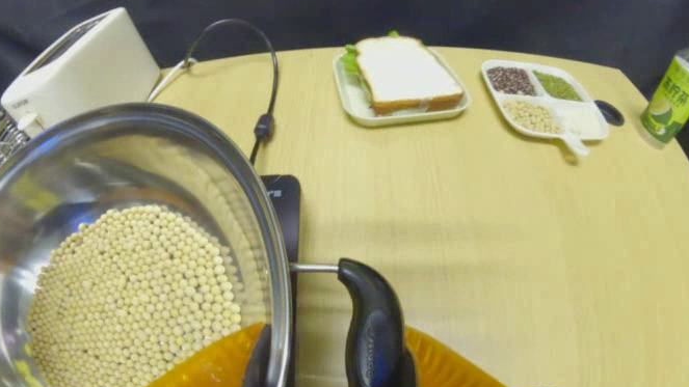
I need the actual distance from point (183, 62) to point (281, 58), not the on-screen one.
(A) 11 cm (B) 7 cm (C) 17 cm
C
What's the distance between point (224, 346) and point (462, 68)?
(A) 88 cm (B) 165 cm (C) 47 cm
C
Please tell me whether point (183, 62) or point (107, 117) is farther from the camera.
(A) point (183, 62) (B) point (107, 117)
A
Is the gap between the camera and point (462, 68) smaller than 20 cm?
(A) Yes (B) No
B
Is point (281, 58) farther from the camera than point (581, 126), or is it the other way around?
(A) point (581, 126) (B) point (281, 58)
B
